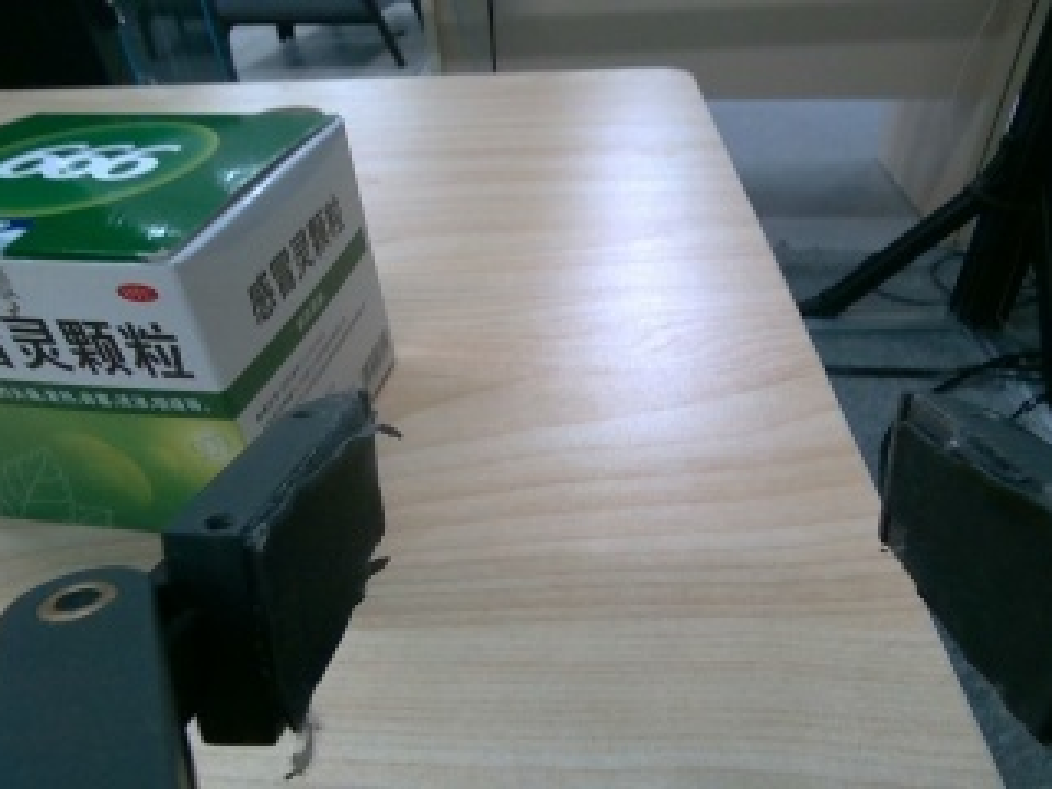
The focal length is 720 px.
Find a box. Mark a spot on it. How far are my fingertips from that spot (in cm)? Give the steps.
Where the fingertips would meet: pixel (630, 435), depth ≈ 11.2 cm
Box: pixel (133, 287), depth ≈ 12.5 cm
Ahead = object depth − fingertip depth = 12.5 − 11.2 = 1.3 cm
Right of the fingertips ≈ -8.6 cm
Down from the fingertips ≈ -2.5 cm
Distance = √(ahead² + right² + down²) = √(1.3² + (-8.6)² + (-2.5)²) = 9.0 cm
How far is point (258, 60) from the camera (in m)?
2.978
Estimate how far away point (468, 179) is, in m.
0.335
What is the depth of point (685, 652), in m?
0.142
